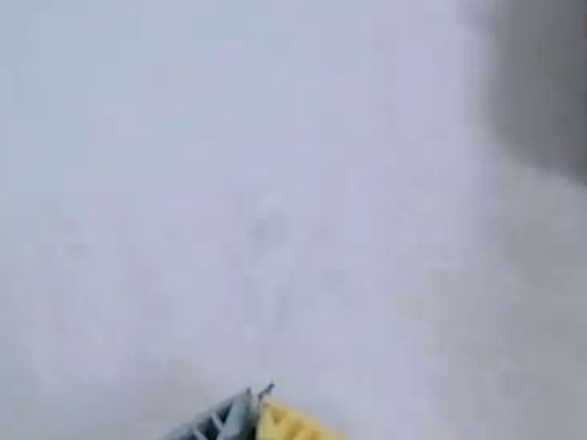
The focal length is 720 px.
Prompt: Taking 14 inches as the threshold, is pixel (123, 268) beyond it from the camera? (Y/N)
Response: N

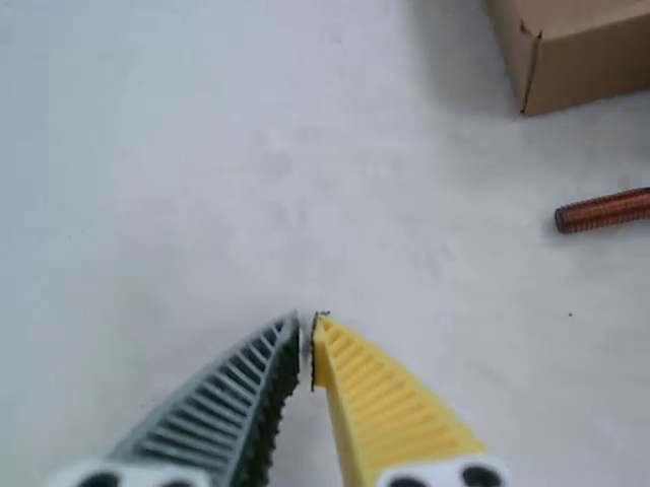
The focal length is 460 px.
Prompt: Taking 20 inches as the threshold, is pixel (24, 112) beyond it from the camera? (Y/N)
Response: N

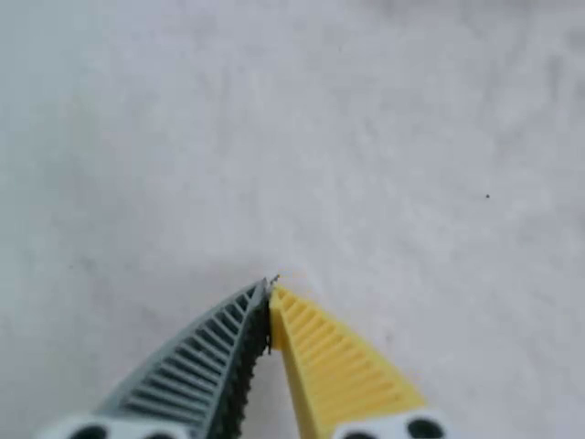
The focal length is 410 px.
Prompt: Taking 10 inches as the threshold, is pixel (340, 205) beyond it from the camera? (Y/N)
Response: N

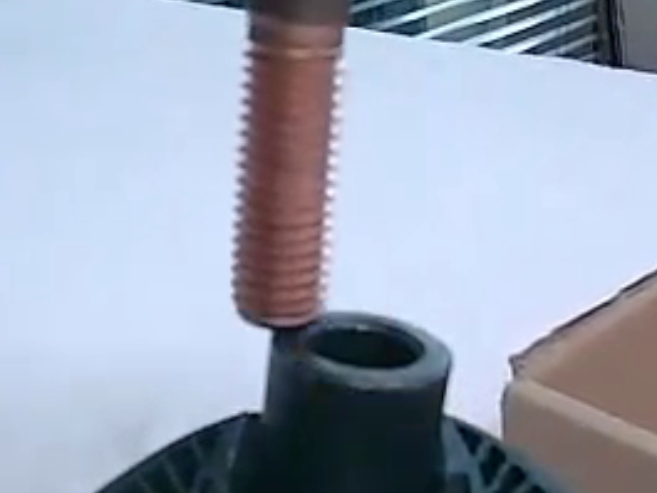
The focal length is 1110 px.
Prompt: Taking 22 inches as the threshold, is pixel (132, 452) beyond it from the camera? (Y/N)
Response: N

